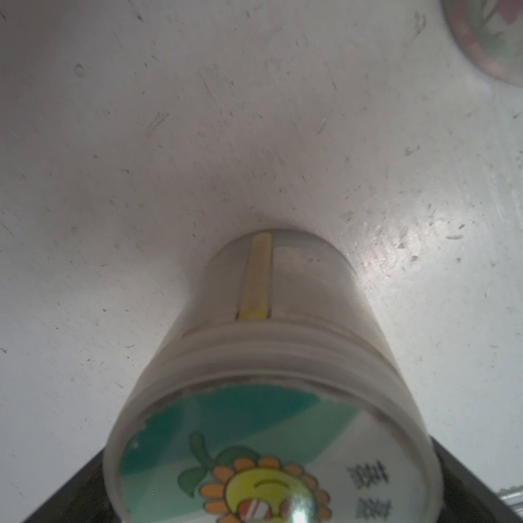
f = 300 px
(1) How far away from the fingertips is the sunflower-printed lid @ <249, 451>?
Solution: The sunflower-printed lid @ <249, 451> is 3.4 cm away.
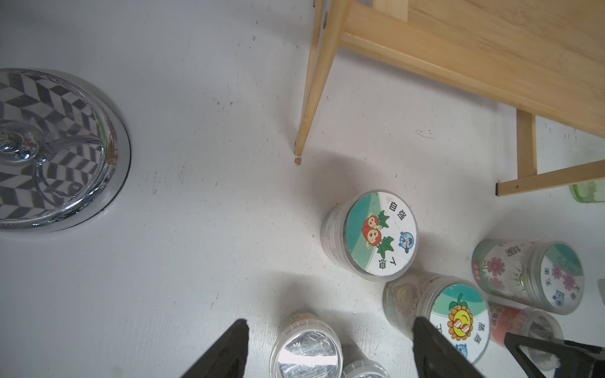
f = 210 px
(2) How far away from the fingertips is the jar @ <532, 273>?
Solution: The jar @ <532, 273> is 29.8 cm away.
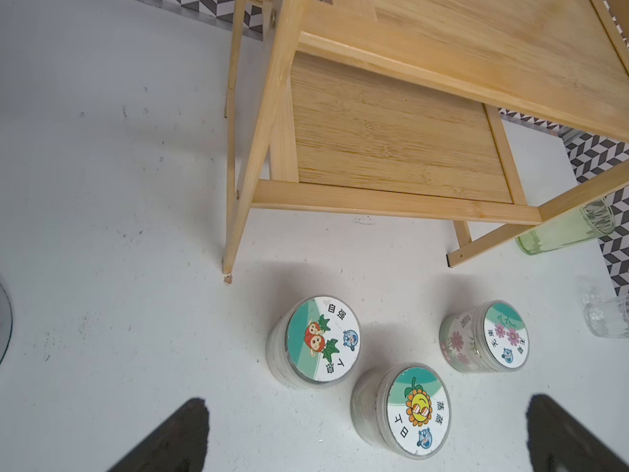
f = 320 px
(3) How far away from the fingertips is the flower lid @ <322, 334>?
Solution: The flower lid @ <322, 334> is 23.2 cm away.
